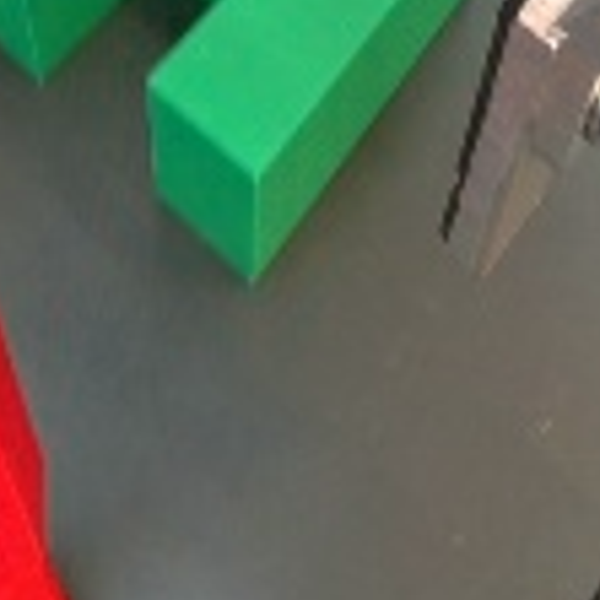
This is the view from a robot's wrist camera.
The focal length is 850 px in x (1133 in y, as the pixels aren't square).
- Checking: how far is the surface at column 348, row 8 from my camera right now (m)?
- about 0.185m
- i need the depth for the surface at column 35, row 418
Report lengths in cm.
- about 17.3cm
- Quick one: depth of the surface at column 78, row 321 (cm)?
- about 18.2cm
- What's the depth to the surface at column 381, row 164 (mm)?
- about 206mm
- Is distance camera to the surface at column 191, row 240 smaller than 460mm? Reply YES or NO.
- YES
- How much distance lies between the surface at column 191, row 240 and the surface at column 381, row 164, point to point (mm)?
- about 48mm
